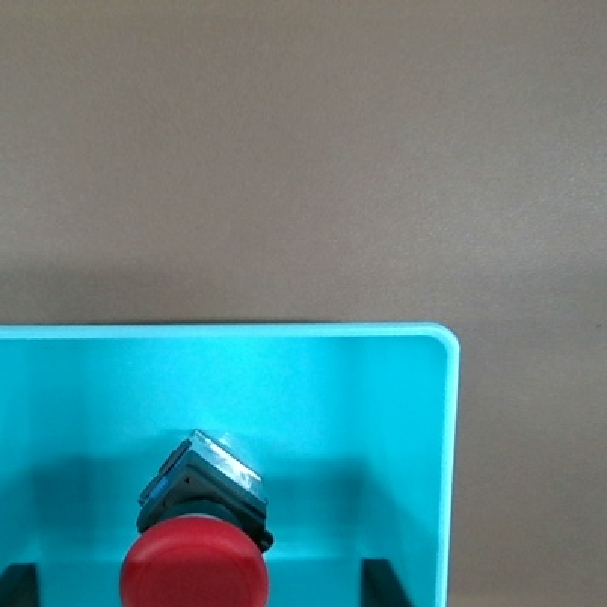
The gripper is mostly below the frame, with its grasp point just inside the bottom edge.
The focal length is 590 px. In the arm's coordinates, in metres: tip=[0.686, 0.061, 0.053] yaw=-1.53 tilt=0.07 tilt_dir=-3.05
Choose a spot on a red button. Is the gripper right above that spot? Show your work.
Red button: at (195, 588)
Spot straight below the gripper: (202, 578)
Offset right in the picture ≈ 0.000 m
Offset up in the picture ≈ 0.010 m
Picture right, in the arm's axes = (cos(yaw), sin(yaw)) = (cos(-1.53), sin(-1.53)) = (0.041, -0.999)
Picture up, in the arm's axes = (-sin(yaw), cos(yaw)) = (0.999, 0.041)
Move = offset right * picture right + offset up * picture up = 0.000 * (0.041, -0.999) + 0.010 * (0.999, 0.041) = (0.010, 0.000) m
Target = tip + move = (0.686, 0.061) + (0.010, 0.000) = (0.696, 0.061) m
Distance to move = sqrt(0.010^2 + 0.000^2) = 0.010 m
Lined up (within 0.02 m)? 0.010 < 0.02, so yes
